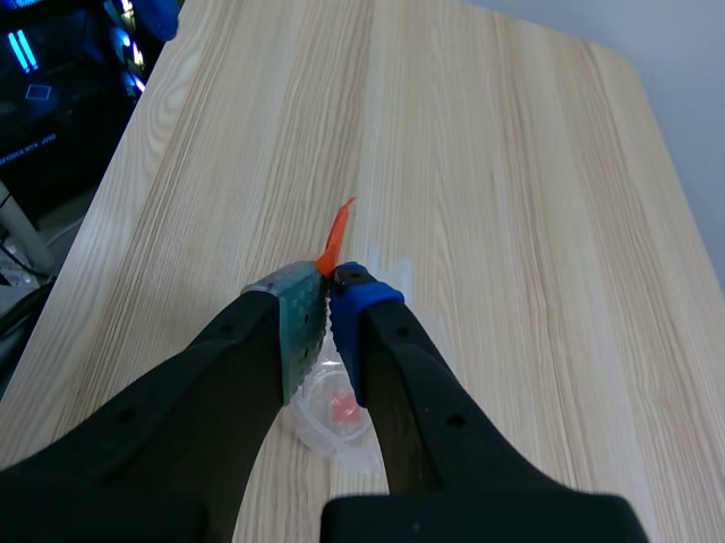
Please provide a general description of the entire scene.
A gripper with two dark fingers is positioned above a light wooden table, with a thin orange item at its fingertips. A clear plastic item with a reddish spot lies on the table beneath the fingers. Dark equipment with glowing lights is visible at the upper left, beside the table.
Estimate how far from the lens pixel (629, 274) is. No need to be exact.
Approx. 43 cm
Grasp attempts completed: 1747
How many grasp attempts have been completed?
A total of 1747 grasp attempts have been completed.
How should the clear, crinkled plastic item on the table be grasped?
Gently, with light pressure.
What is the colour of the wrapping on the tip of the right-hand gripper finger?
The wrapping on the tip of the right-hand gripper finger is blue.
